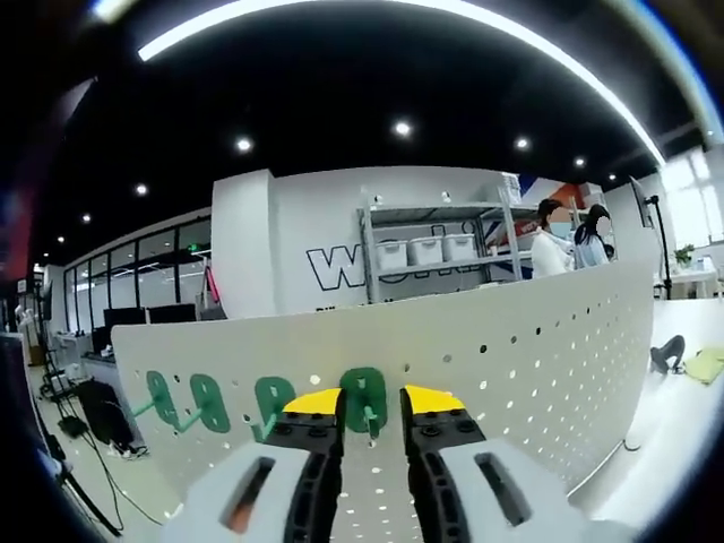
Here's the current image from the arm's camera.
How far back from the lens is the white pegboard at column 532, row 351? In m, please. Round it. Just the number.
0.14
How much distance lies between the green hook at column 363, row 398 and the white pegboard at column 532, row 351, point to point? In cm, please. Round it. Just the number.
12
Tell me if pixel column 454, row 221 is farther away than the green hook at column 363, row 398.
Yes
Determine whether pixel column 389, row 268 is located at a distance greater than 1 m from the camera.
Yes
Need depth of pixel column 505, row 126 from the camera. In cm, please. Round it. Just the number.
220
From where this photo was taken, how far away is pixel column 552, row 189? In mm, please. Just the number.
3007
